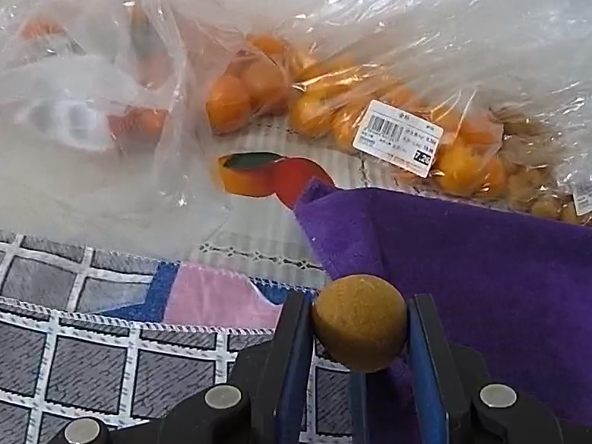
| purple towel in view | Yes |
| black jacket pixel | Not in frame |
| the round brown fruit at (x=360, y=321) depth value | 107mm |
